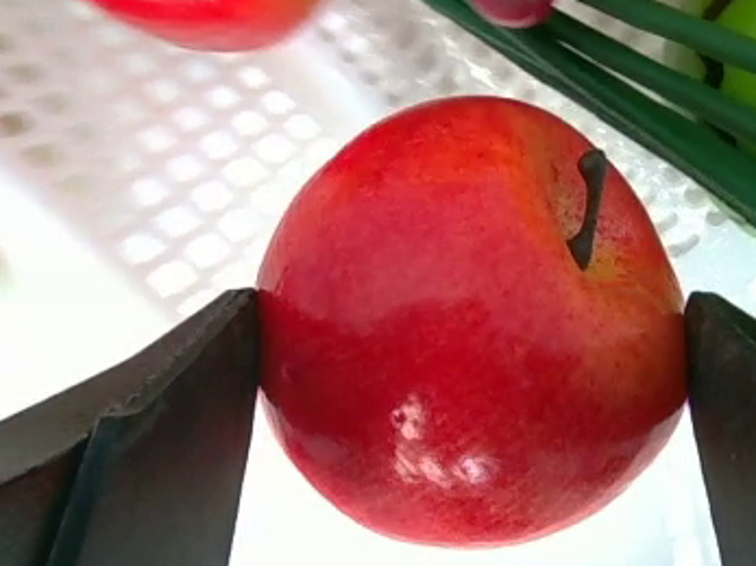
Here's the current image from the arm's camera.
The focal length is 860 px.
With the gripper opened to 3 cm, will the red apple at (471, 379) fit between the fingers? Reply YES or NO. NO
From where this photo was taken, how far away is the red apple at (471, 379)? 12 cm
